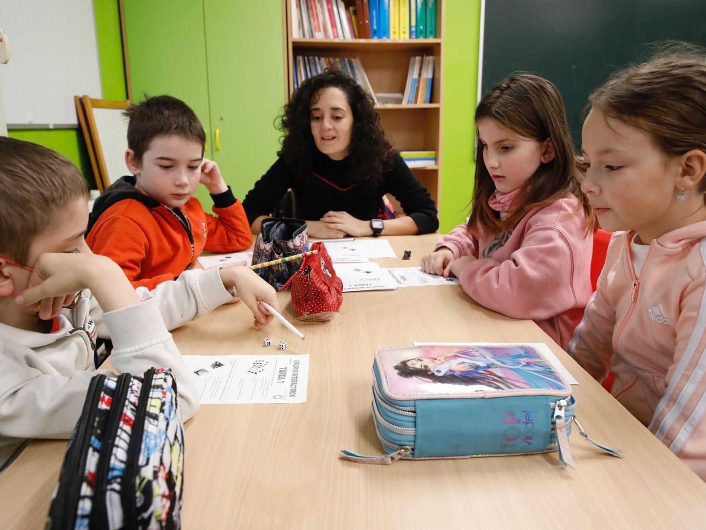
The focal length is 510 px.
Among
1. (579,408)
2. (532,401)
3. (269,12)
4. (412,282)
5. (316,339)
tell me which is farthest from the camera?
(269,12)

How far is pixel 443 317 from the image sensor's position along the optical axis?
1221 mm

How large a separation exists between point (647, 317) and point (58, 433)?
1068 millimetres

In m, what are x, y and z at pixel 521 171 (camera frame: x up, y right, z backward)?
(0.26, 0.47, -1.42)

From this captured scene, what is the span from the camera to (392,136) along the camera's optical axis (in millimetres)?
3949

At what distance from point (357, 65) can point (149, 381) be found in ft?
11.1

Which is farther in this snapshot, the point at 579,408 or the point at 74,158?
the point at 74,158

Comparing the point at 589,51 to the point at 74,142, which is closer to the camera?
the point at 74,142

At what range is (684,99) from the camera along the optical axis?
37.3 inches

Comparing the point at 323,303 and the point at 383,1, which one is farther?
the point at 383,1

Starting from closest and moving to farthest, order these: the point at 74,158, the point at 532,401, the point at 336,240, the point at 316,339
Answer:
the point at 532,401 → the point at 316,339 → the point at 336,240 → the point at 74,158

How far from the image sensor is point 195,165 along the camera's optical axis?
1.61m

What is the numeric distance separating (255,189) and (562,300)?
151cm

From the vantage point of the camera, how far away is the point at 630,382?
1088mm

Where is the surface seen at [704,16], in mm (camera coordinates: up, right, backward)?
(1838, 2599, -3786)

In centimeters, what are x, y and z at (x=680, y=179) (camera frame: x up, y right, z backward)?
(16, 62, -97)

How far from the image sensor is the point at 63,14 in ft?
8.30

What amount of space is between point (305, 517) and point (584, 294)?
98 cm

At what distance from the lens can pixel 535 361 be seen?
817mm

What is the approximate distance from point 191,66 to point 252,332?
2.75 meters

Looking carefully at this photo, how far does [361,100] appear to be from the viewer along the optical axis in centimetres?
223

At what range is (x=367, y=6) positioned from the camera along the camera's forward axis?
134 inches

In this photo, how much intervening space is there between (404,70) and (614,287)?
3070 millimetres
